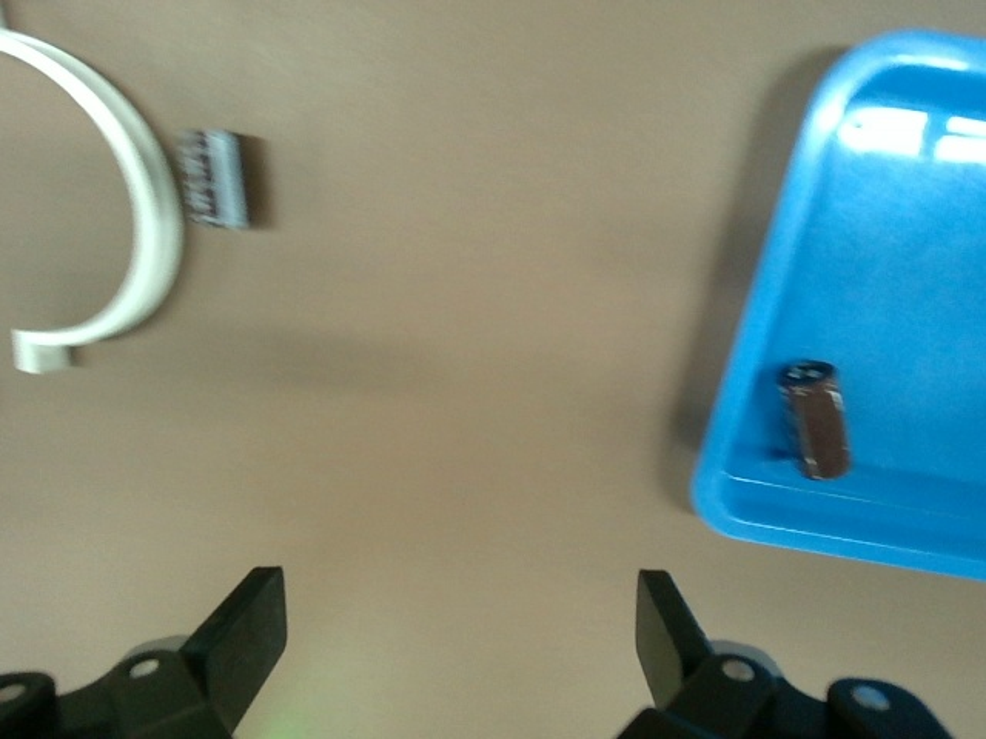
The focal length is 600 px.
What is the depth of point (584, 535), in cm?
38.8
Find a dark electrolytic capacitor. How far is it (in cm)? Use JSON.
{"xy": [809, 385], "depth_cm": 30.9}
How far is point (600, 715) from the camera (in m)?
0.445
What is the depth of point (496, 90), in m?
0.297
